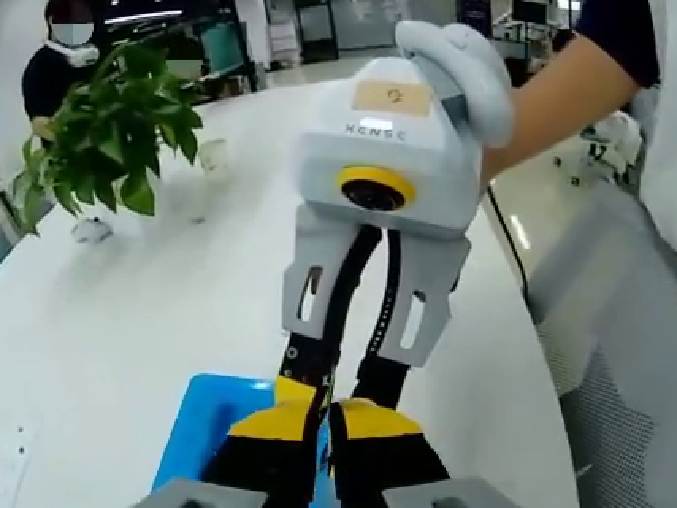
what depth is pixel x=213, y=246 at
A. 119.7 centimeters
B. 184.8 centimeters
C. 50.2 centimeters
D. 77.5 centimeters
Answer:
C
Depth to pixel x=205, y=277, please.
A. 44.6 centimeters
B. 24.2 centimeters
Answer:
A
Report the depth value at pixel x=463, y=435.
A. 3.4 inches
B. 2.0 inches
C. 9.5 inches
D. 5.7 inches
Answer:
C
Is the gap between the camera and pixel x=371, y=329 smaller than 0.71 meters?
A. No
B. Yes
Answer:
B
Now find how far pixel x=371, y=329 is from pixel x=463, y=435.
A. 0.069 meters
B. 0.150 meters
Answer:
B
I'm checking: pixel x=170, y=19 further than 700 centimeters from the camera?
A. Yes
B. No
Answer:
B
